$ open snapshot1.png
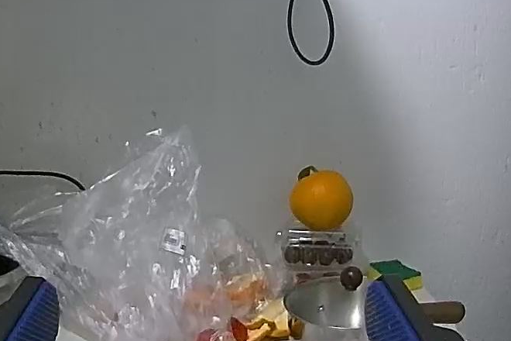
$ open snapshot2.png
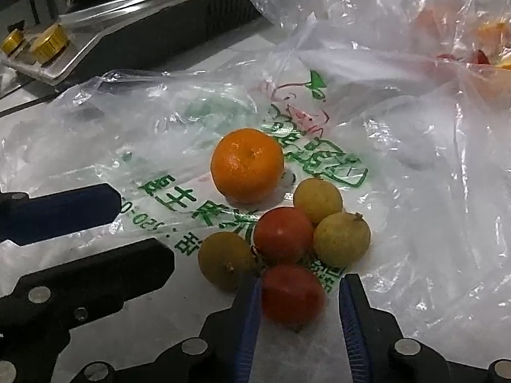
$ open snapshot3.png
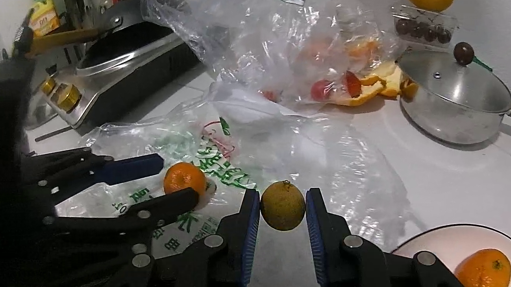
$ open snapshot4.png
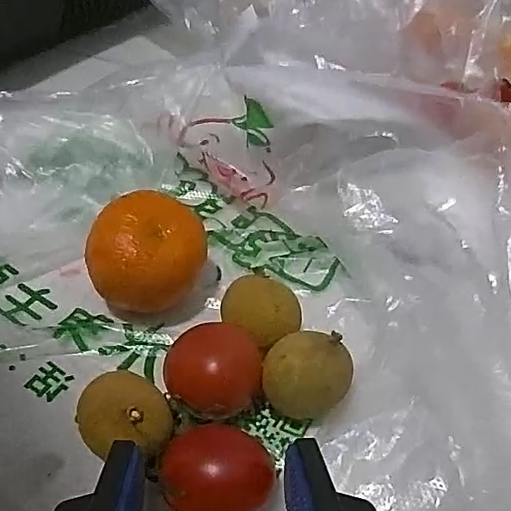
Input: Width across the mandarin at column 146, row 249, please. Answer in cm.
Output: 3.9 cm
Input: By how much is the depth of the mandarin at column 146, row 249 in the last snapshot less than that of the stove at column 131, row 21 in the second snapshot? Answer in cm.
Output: 8.3 cm
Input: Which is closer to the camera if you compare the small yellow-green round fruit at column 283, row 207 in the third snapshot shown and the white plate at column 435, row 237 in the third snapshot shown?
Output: The small yellow-green round fruit
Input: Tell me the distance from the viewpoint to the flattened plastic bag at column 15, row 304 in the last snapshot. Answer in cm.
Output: 18.2 cm
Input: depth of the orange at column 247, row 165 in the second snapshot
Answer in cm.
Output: 16.7 cm
